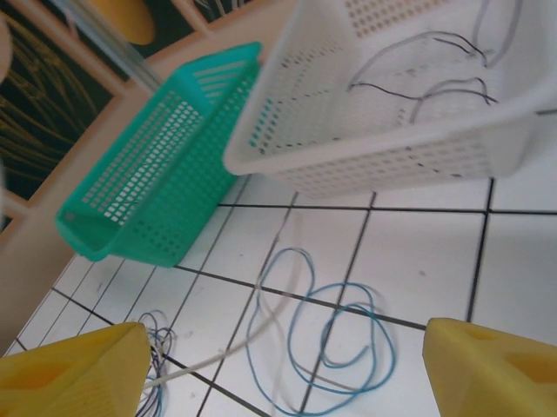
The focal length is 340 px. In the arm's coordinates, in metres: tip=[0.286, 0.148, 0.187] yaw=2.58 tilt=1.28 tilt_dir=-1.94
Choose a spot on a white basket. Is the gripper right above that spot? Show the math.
White basket: pixel (374, 160)
Spot straight below the gripper: below the image
Error right in the image: about 0.020 m
Error up in the image: about 0.172 m
Image right, in the arm's axes = (cos(yaw), sin(yaw)) = (cos(2.58), sin(2.58)) = (-0.846, 0.533)
Image up, in the arm's axes = (-sin(yaw), cos(yaw)) = (-0.533, -0.846)
Move = error right * image right + error up * image up = 0.020 * (-0.846, 0.533) + 0.172 * (-0.533, -0.846) = (-0.109, -0.135) m
New position = tip + move = (0.286, 0.148) + (-0.109, -0.135) = (0.177, 0.013) m
Length of the move = sqrt((-0.109)^2 + (-0.135)^2) = 0.174 m
Lined up (within 0.02 m)? 0.174 >= 0.02, so no
